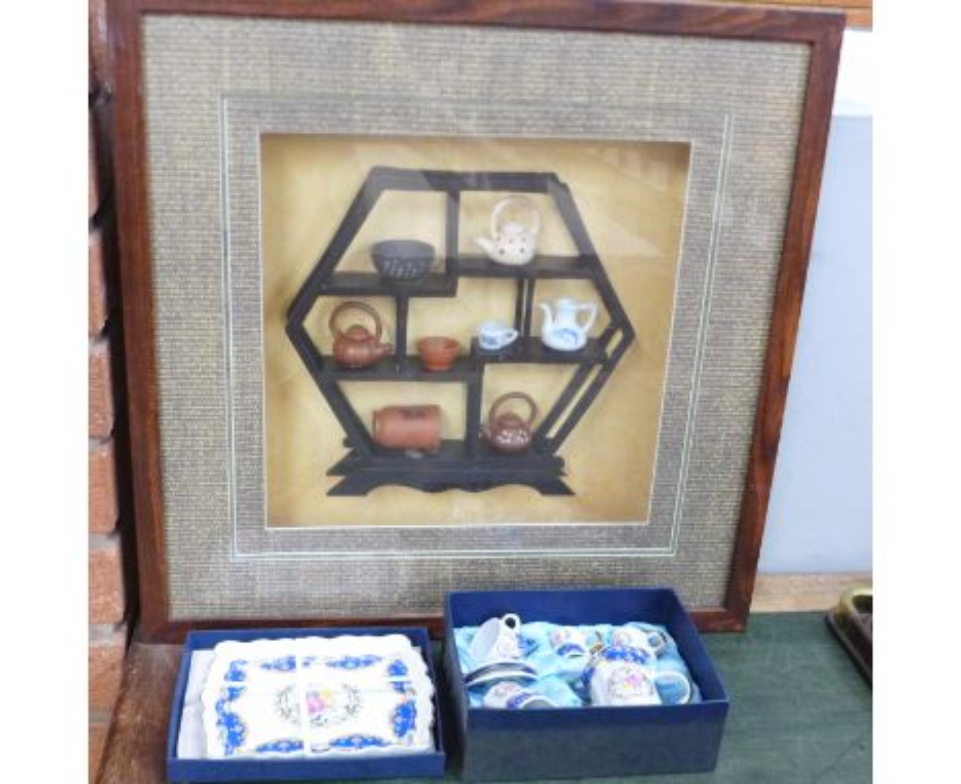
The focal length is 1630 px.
(1) Edge to edge, how wide is the black lacquered shelf stand (mm)?
Solution: 236 millimeters
(2) Need the blue and white floral plate @ [317, 698]'s length. [mm]
Solution: 155 millimeters
(3) Looking at this picture, how long is the saucer @ [500, 676] (mm)?
Solution: 49 millimeters
(4) In the real world, how long is the miniature teapot @ [512, 234] (mm)?
Solution: 48 millimeters
